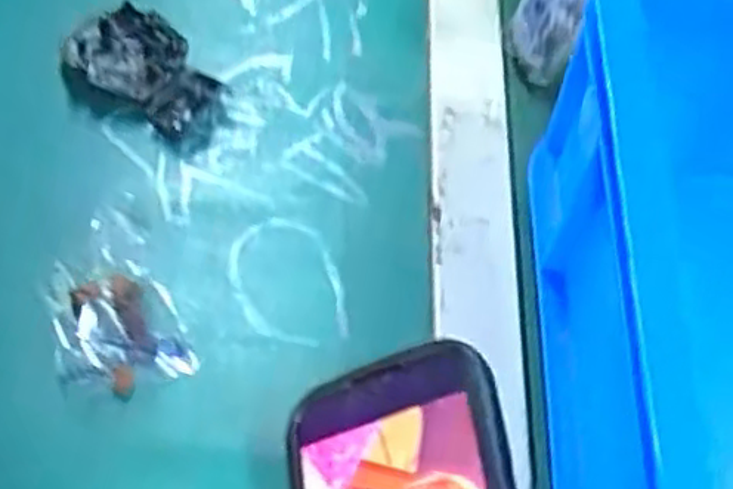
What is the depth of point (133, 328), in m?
0.40
